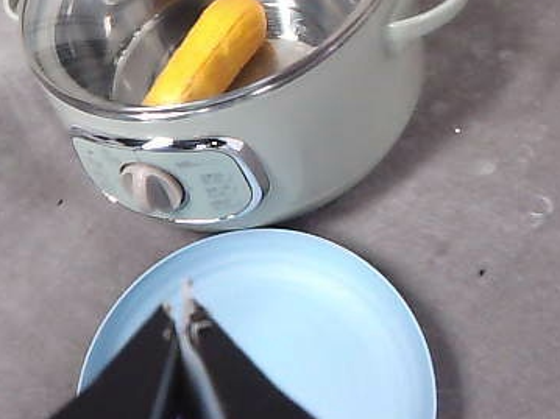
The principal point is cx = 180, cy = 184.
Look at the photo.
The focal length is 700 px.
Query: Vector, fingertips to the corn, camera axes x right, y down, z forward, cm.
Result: (2.9, -12.5, 32.8)
